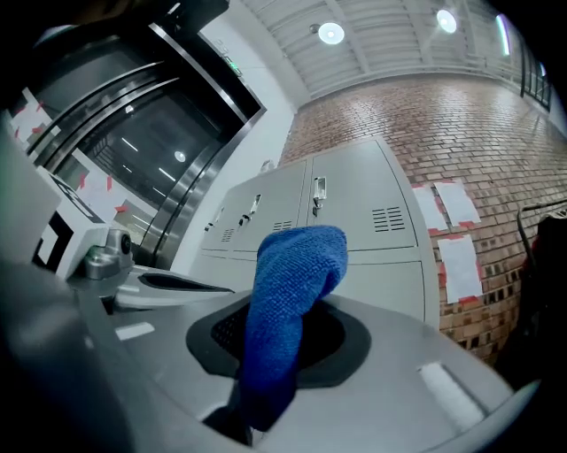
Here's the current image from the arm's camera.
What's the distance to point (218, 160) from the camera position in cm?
84.2 cm
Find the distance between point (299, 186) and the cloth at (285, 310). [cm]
46.3 cm
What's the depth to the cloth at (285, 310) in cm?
6.0 cm
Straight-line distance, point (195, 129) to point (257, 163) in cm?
65.0 cm
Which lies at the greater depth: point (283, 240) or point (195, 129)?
point (195, 129)
